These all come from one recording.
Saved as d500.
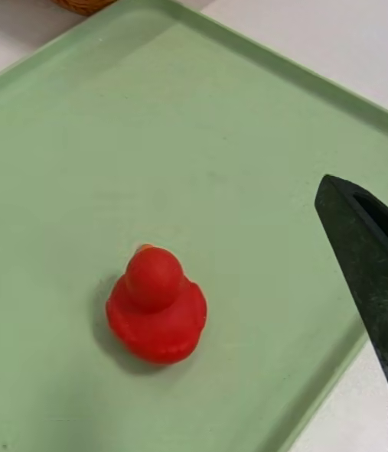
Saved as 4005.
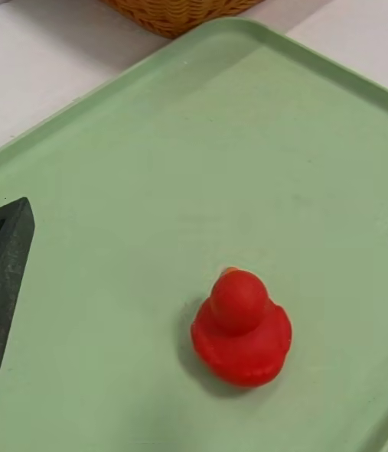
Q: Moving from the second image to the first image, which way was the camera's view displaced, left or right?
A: right
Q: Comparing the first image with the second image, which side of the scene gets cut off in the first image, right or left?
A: left
